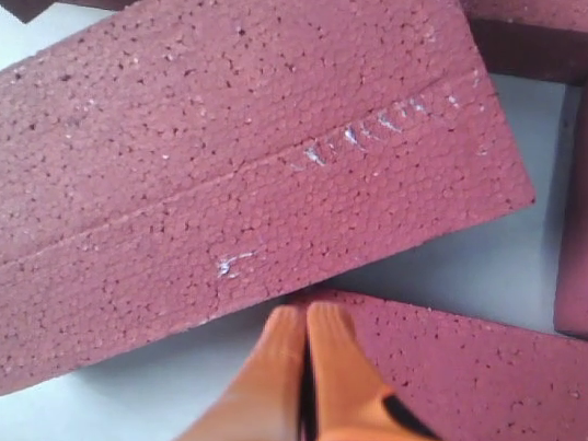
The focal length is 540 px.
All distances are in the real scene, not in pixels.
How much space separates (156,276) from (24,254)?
0.179 ft

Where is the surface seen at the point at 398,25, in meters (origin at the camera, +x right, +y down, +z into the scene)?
(0.035, -0.066, 0.179)

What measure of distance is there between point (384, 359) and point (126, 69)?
0.478 feet

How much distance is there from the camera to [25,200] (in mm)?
211

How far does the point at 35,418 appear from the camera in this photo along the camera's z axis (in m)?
0.277

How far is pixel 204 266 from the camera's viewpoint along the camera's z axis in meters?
0.198

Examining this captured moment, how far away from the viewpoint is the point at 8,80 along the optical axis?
0.685 ft

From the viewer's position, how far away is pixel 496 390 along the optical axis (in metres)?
0.201

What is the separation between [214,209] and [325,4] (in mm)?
82

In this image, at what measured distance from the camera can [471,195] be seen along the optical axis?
181 mm

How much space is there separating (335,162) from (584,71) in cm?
13.5

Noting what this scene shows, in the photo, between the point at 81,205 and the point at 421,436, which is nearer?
the point at 421,436

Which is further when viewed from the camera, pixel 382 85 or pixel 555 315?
pixel 555 315

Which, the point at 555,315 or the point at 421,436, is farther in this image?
the point at 555,315

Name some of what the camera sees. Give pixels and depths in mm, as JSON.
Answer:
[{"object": "slanted brick", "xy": [225, 149], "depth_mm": 194}]

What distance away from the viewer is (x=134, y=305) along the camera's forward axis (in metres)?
0.205

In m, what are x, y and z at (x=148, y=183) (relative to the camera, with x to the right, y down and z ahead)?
(-0.053, -0.014, 0.200)

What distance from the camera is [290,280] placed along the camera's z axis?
194 millimetres
